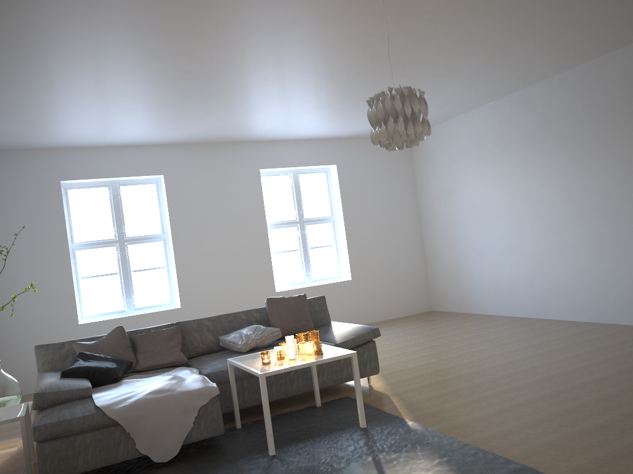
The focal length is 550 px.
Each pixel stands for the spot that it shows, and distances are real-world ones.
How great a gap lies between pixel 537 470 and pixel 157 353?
2966 millimetres

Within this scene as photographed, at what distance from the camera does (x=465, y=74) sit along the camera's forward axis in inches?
222

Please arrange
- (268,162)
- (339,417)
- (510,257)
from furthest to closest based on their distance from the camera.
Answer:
1. (268,162)
2. (510,257)
3. (339,417)

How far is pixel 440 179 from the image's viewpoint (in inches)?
320

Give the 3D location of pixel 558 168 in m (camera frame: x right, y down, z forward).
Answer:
(2.76, -0.88, 6.24)

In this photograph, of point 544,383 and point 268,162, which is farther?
point 268,162

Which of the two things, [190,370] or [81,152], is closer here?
[190,370]

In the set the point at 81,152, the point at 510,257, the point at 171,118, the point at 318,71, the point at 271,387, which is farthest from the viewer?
the point at 510,257

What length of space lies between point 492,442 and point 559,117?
4.35 metres

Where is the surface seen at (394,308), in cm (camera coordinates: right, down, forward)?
(118, 96, 836)

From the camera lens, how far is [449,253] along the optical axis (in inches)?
320

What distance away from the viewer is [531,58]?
5371 millimetres

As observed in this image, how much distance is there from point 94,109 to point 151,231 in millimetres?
2260

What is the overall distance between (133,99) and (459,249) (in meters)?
4.94

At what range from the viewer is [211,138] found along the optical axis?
7.02 meters

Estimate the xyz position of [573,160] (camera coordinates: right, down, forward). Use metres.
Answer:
(2.84, -0.94, 6.05)

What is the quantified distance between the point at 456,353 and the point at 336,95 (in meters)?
2.92

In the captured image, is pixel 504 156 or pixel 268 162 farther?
pixel 268 162

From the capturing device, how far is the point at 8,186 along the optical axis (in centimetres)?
625

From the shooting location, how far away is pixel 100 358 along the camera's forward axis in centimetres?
406

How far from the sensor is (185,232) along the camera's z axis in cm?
707

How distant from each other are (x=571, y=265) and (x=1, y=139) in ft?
21.0

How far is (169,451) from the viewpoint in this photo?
3361 mm
